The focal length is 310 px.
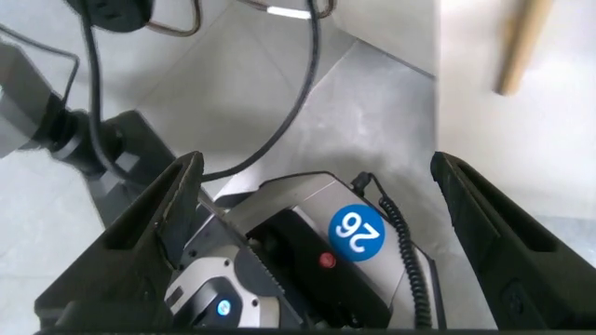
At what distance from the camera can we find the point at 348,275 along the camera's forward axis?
49.6 cm

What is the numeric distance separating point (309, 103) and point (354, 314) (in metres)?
0.630

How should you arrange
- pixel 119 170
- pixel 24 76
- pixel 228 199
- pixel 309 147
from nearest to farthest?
pixel 24 76, pixel 119 170, pixel 228 199, pixel 309 147

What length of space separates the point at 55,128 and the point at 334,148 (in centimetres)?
63.6

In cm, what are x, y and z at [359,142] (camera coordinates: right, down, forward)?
(17.5, -6.7, 83.2)

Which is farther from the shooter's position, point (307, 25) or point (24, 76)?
point (307, 25)

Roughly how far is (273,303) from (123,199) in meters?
0.270

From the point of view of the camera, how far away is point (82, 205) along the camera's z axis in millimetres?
686

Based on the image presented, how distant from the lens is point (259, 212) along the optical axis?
605 mm

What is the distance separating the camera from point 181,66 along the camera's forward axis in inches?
25.09

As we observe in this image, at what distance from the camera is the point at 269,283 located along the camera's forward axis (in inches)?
13.45

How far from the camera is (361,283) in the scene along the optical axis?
1.593 feet

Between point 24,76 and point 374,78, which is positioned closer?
point 24,76

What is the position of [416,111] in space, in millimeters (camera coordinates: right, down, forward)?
(315, -146, 789)

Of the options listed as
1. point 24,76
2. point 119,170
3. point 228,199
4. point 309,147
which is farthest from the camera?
point 309,147

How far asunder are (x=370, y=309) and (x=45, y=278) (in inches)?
30.99

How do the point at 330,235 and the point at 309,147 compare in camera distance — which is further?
the point at 309,147

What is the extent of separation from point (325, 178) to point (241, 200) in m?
0.196

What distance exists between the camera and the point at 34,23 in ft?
1.499

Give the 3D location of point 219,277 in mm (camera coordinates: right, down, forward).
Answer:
(-90, 130, 354)

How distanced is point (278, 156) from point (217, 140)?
0.203m

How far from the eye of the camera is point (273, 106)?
0.875 m

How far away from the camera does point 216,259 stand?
0.363 meters
